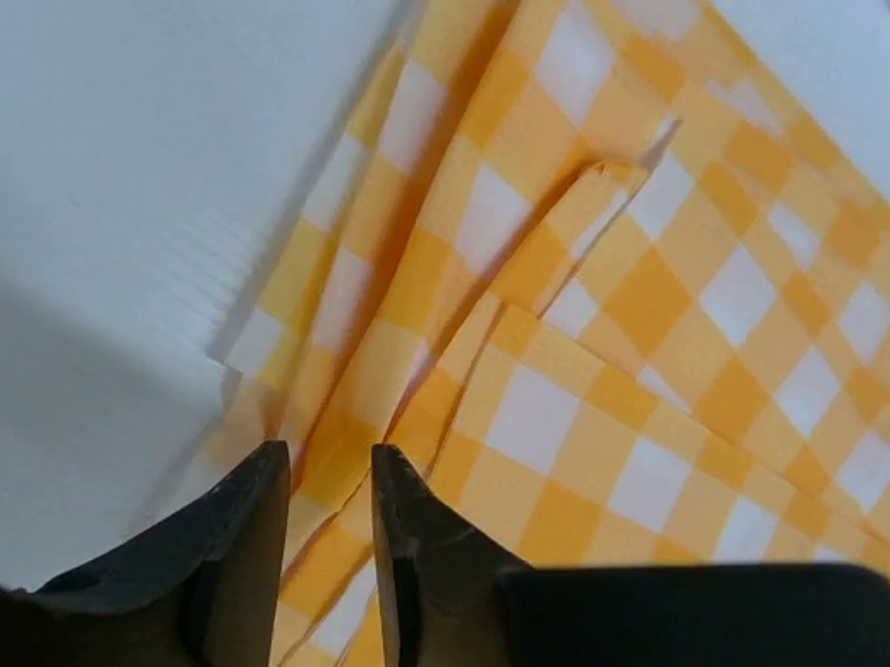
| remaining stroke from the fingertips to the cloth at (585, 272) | 65 millimeters |
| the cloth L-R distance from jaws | 70 millimeters to the right |
